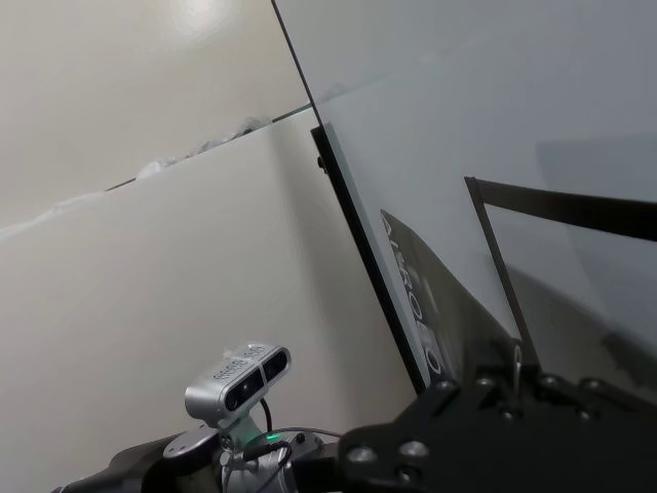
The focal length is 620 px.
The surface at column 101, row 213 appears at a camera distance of 106.1 centimetres.
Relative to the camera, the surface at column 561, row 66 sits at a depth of 24.0 centimetres.
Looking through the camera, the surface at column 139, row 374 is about 110.7 centimetres away.
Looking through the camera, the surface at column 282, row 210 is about 106.6 centimetres away.
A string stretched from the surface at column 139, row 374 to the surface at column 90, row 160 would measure 41.5 centimetres.
